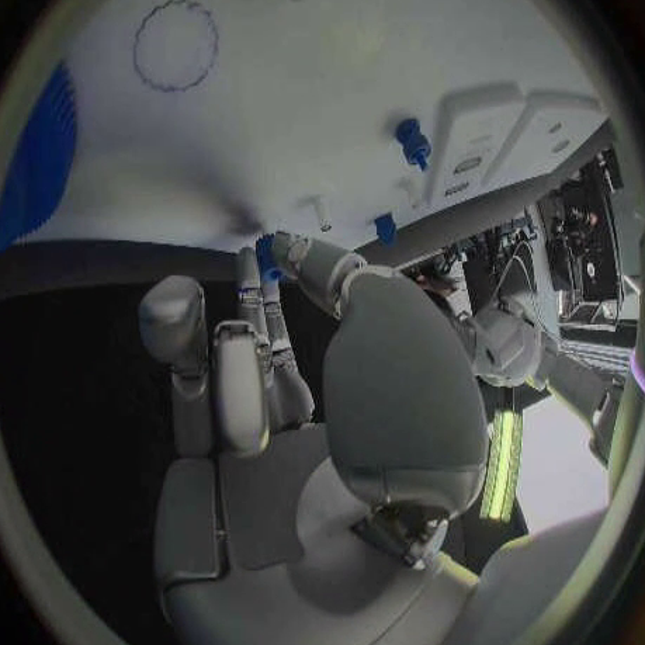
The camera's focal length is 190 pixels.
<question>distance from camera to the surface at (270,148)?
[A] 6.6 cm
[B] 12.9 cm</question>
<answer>A</answer>
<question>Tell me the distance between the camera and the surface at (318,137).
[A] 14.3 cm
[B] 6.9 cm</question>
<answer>B</answer>
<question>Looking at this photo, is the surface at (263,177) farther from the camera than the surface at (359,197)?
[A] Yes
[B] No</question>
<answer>B</answer>
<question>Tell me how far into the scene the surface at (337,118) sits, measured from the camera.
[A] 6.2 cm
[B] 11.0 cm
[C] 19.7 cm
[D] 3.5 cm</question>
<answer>A</answer>
